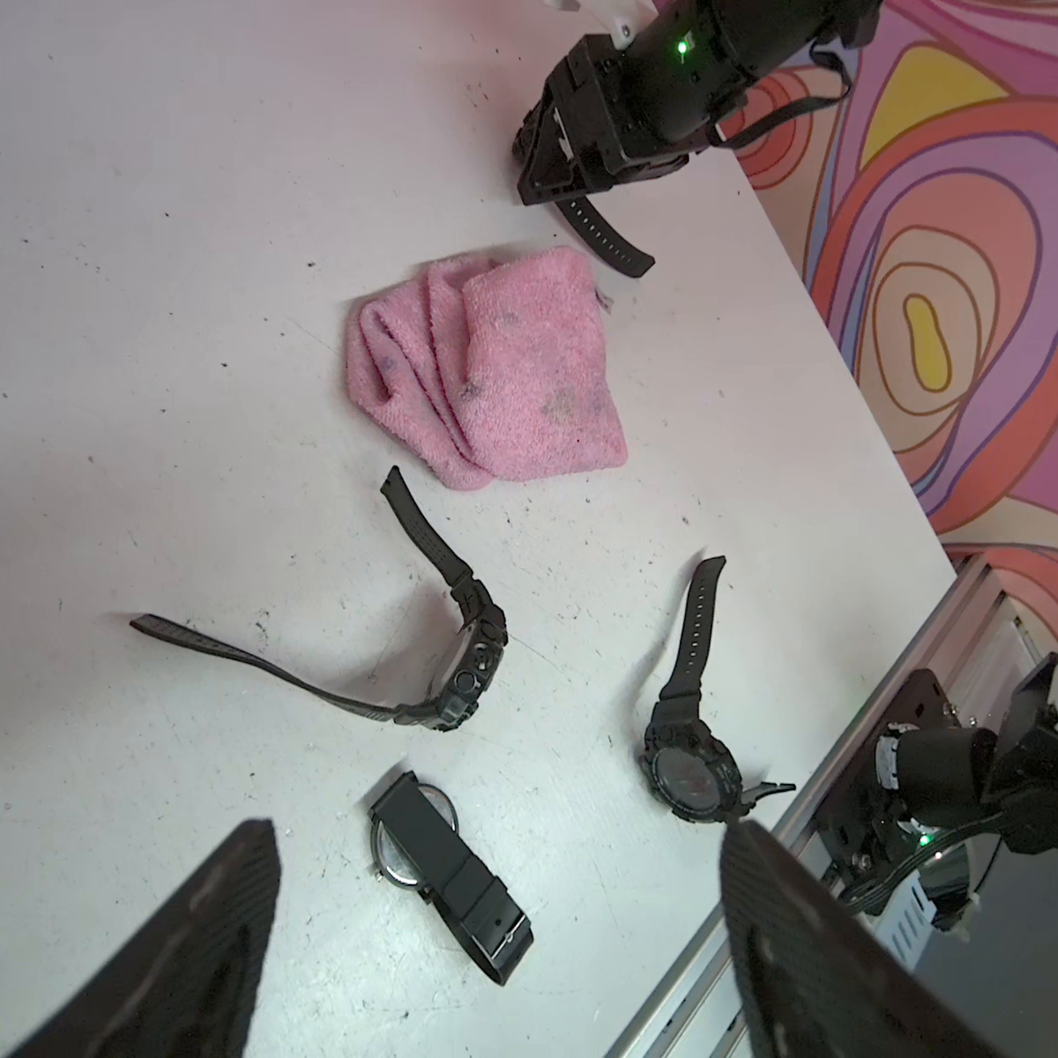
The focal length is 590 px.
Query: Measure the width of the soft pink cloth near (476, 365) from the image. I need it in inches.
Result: About 6.0 inches.
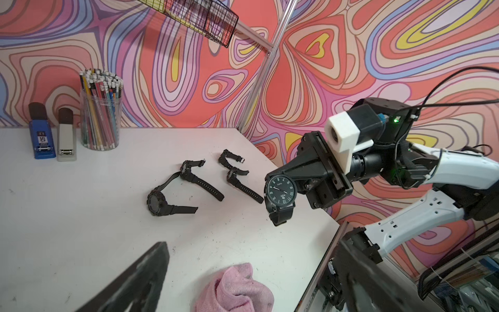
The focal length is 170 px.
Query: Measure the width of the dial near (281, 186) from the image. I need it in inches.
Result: About 1.6 inches.
